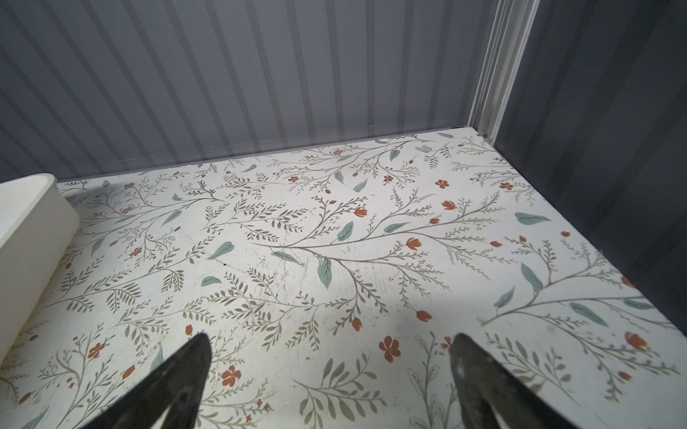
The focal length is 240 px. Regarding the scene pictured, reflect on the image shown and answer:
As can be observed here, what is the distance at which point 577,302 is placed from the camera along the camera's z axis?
0.642 feet

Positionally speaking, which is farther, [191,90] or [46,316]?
[191,90]

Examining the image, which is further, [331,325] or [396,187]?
[396,187]

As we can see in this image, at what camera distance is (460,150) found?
14.45 inches

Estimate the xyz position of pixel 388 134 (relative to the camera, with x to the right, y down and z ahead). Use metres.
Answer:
(0.104, -0.134, 0.456)

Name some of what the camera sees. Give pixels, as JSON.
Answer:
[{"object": "box", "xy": [29, 230]}]

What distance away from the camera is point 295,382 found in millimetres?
180

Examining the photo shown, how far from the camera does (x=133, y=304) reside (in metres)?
0.245

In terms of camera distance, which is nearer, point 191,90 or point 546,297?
point 546,297

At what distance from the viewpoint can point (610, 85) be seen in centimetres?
23.8

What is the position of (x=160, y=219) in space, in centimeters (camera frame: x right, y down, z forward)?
(-24.0, 1.1, 33.6)

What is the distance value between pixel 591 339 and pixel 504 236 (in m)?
0.096

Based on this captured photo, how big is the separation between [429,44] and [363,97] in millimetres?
121

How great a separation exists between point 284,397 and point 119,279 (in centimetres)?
23.0

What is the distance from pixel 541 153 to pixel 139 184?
2.026ft

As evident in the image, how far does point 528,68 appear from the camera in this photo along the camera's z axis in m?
0.340

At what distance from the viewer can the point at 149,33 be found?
35.6 centimetres

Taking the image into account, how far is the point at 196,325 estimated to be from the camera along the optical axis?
22.2cm
